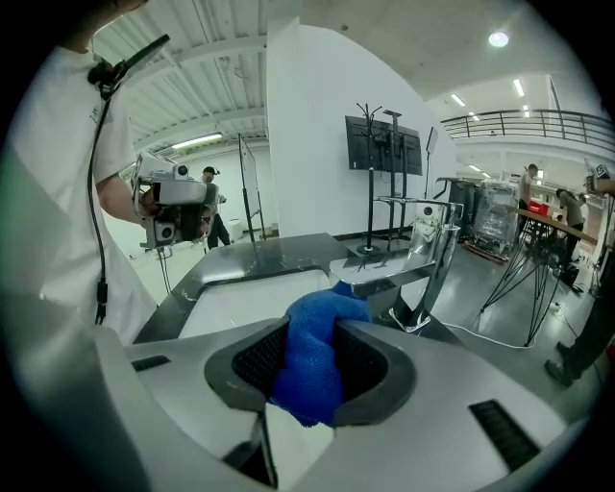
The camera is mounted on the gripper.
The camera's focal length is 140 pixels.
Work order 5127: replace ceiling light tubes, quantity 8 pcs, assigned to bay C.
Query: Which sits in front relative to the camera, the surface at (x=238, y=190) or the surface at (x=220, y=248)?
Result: the surface at (x=220, y=248)
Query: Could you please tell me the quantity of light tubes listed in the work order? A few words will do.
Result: 8 pcs
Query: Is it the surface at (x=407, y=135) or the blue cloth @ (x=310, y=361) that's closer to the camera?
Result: the blue cloth @ (x=310, y=361)
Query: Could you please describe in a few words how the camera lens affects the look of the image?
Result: Wide fisheye distortion with dark corners
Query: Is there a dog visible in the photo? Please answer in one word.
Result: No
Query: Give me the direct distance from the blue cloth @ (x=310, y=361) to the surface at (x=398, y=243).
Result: 221.3 centimeters
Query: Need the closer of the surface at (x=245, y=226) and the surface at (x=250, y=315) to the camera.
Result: the surface at (x=250, y=315)
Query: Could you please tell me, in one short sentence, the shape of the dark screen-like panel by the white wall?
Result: The panel is rectangular.
